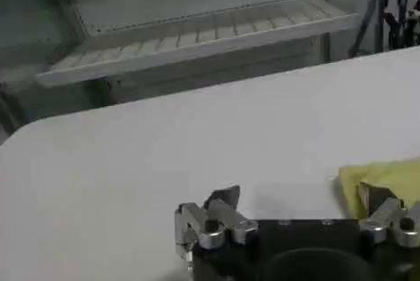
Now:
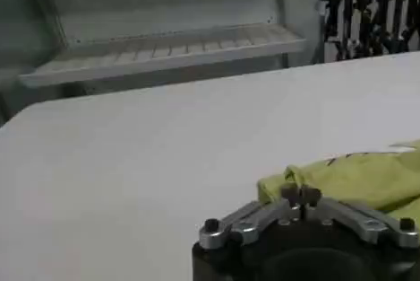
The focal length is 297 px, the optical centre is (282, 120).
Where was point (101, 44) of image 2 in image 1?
[123, 32]
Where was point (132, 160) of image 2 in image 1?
[150, 240]
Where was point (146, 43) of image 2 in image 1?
[170, 29]
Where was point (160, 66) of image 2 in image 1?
[187, 56]
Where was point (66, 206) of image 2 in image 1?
out of view
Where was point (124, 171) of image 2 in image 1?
[137, 267]
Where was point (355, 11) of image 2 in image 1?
out of view
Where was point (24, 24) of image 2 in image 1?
[38, 16]
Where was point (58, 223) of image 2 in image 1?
out of view
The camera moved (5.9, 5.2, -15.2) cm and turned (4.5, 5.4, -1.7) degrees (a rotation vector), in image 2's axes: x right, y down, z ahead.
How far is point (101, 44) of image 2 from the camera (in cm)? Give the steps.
Match in image 1: (123, 32)
Lens distortion: small
Without the rotation = (123, 32) rotated by (-4.5, -5.4, 1.7) degrees = (91, 47)
Parallax in x = 91 - 101 = -10 px
Pixels from centre = 91 - 282 = -191 px
Depth = (focal length * move right - pixels from centre * move ahead) / parallax = (297 * 5.9 - (-191) * (-15.2)) / (-10) = (1752.3 - 2903.2) / (-10) = -1150.9 / (-10) = 115.1 cm
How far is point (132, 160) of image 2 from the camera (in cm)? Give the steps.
Match in image 1: (150, 240)
Lens distortion: small
Without the rotation = (150, 240) rotated by (-4.5, -5.4, 1.7) degrees = (105, 270)
Parallax in y = 270 - 160 = 110 px
Pixels from centre = 270 - 120 = 150 px
Depth = (focal length * move down - pixels from centre * move ahead) / parallax = (297 * 5.2 - 150 * (-15.2)) / 110 = (1544.4 - (-2280)) / 110 = 3824.4 / 110 = 34.8 cm
